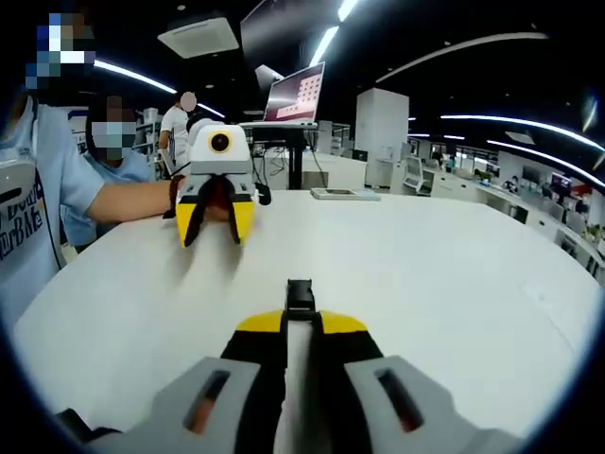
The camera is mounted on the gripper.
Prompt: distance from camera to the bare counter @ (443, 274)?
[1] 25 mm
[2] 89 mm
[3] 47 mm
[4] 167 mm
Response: 4

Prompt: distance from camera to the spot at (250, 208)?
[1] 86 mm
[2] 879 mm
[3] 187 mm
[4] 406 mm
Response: 3

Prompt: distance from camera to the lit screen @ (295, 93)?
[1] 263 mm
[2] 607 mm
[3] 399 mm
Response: 2

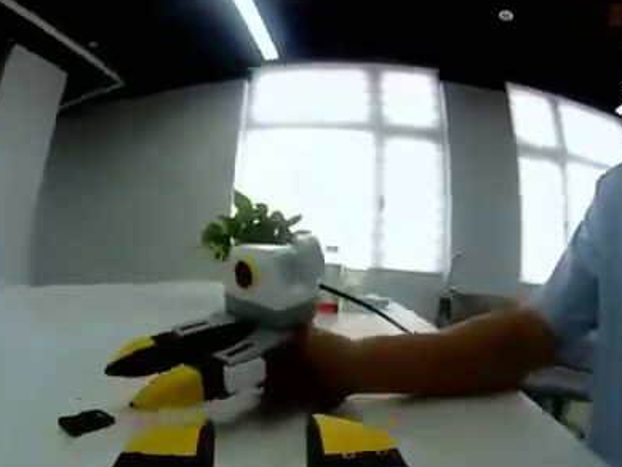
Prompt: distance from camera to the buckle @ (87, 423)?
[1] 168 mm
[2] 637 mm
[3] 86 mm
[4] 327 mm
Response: 1

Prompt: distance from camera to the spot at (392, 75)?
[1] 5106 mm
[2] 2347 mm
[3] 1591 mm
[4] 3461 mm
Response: 2

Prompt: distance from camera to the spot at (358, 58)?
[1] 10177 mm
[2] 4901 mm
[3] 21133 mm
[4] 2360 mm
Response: 4

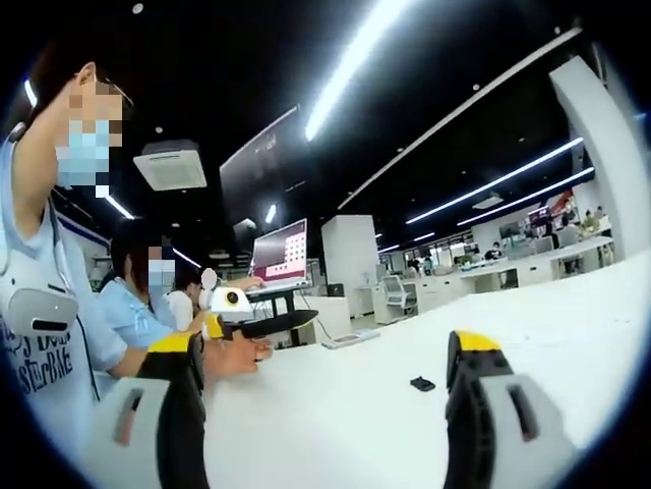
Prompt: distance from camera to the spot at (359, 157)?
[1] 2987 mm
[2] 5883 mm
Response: 1

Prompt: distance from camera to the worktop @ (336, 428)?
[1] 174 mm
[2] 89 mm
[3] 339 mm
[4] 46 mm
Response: 1

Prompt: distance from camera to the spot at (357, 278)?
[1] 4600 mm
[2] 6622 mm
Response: 1

